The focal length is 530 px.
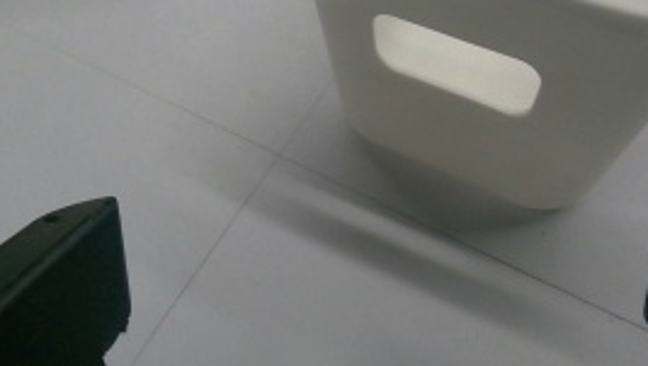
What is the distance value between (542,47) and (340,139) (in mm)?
98

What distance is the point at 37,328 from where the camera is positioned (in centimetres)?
6.5

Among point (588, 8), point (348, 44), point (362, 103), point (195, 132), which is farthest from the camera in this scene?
point (195, 132)

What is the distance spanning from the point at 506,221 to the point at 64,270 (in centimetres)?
14.1

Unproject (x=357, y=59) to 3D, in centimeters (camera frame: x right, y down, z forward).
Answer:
(1.0, -3.5, 14.8)

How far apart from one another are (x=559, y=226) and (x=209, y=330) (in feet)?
0.389

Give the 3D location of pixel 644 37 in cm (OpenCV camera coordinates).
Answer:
(5.6, -2.6, 9.1)

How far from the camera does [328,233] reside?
0.179 m

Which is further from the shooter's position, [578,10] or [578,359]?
[578,359]

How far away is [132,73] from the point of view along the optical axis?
0.220 m

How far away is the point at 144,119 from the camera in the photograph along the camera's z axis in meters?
0.209

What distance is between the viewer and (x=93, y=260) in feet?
0.259

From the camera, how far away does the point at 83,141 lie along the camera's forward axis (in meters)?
0.207

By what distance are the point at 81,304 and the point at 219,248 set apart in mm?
105

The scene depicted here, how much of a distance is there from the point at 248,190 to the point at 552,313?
0.108 metres

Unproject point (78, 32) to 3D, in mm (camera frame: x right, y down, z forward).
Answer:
(-108, -66, 234)

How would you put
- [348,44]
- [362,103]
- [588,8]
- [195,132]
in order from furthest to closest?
[195,132]
[362,103]
[348,44]
[588,8]

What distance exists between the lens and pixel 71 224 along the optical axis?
0.078 m

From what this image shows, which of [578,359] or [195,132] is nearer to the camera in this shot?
[578,359]

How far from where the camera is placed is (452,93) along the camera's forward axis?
0.448ft

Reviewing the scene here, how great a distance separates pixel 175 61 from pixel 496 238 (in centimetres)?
14.5

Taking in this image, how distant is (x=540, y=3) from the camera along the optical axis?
0.096m

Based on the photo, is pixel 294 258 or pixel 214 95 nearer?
pixel 294 258
